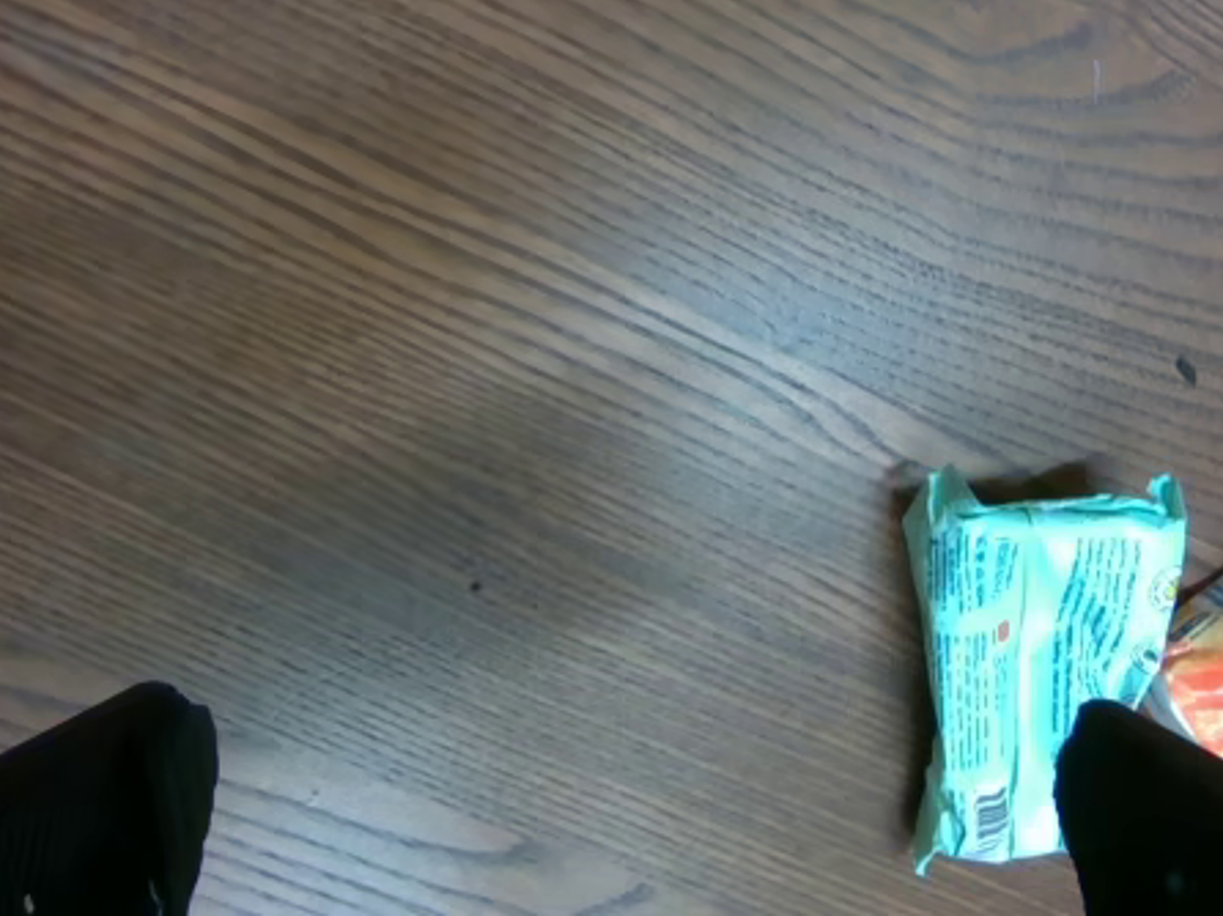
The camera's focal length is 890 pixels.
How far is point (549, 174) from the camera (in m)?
0.243
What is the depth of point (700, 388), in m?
0.253
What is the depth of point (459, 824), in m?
0.263
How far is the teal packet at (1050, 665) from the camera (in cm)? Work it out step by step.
True size ≈ 6.5 cm
Edge pixels: (927, 670), (1157, 662)
Size in pixels = sqrt((1157 - 927)^2 + (670 - 662)^2) = 230 px
Depth = focal length * true size / size in pixels = 890 * 6.5 / 230 = 25.2 cm
